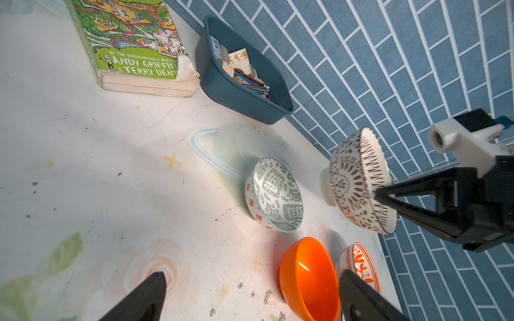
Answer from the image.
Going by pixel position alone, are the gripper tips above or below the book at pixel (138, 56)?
below
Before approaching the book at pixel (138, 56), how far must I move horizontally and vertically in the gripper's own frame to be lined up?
5.9 in to the left; 4.3 in up
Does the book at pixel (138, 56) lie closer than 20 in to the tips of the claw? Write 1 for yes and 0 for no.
1
